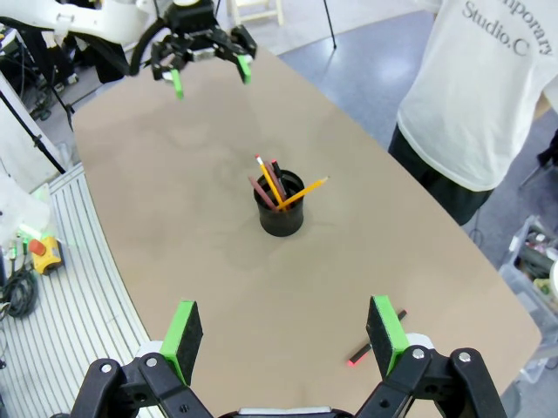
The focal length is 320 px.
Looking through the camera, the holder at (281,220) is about 53 centimetres away.
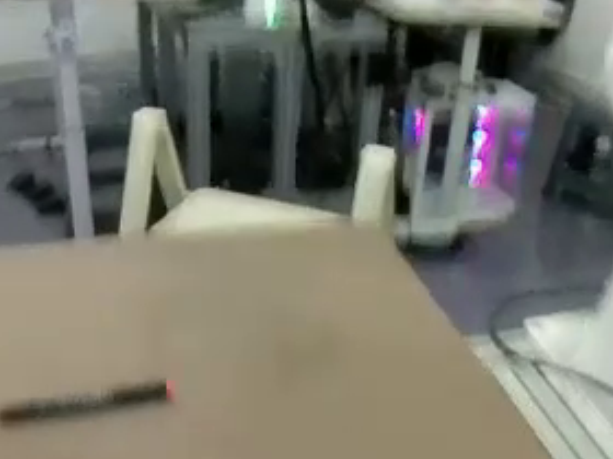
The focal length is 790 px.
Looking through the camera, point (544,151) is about 377 centimetres away.
